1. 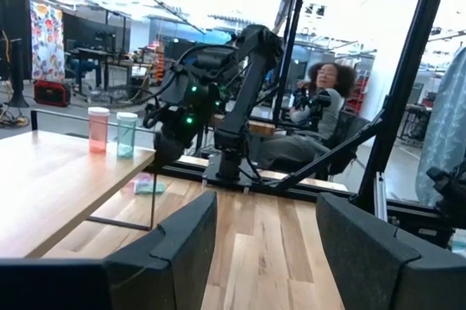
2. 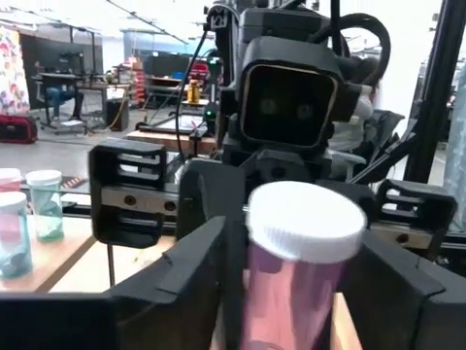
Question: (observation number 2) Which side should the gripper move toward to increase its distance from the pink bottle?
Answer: right

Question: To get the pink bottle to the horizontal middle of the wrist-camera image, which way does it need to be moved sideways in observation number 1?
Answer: right

